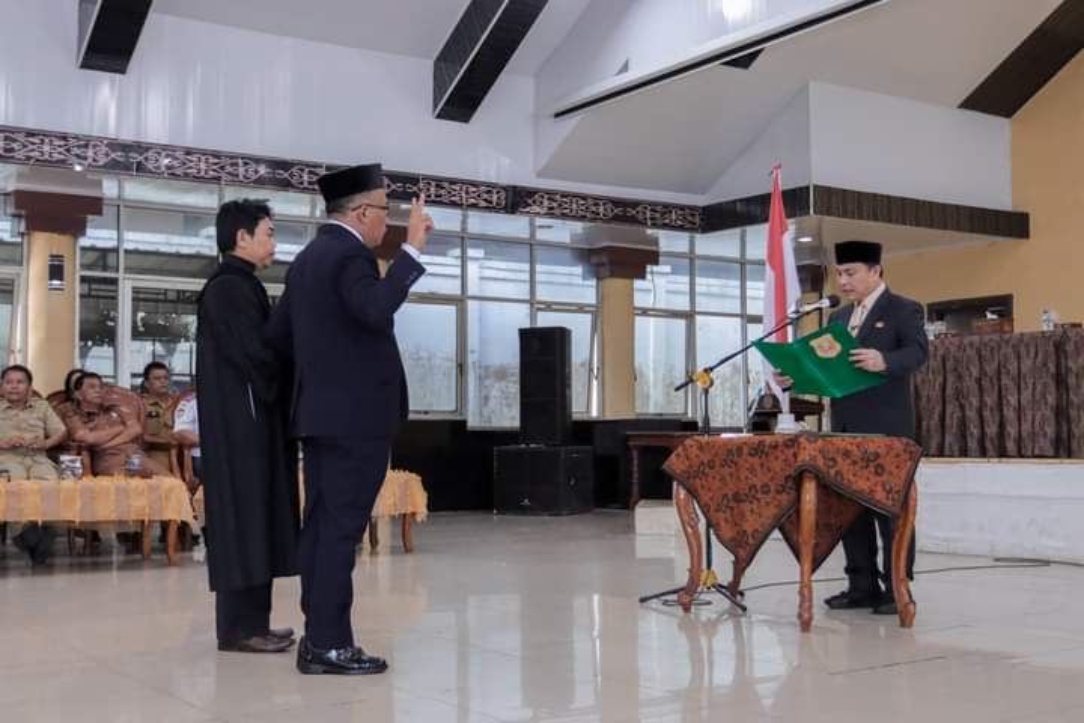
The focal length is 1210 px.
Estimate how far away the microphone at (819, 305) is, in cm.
411.3
